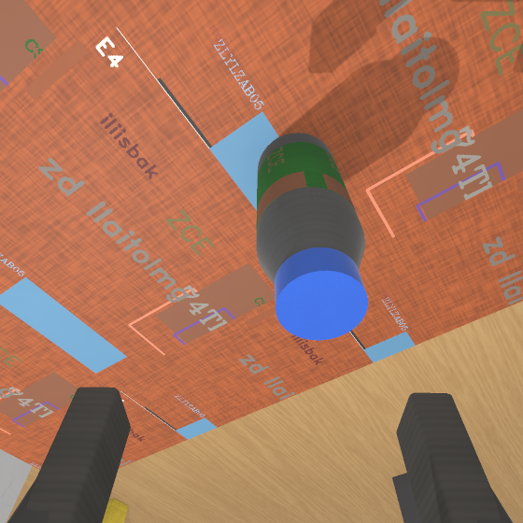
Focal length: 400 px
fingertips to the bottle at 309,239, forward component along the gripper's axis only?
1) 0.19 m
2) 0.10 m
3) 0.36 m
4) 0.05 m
4) 0.05 m

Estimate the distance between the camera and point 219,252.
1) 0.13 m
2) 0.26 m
2) 0.26 m

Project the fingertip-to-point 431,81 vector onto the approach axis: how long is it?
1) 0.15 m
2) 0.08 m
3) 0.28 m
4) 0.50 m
1) 0.15 m

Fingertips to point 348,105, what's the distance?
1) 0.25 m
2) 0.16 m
2) 0.16 m

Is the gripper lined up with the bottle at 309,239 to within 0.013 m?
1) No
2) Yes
1) No

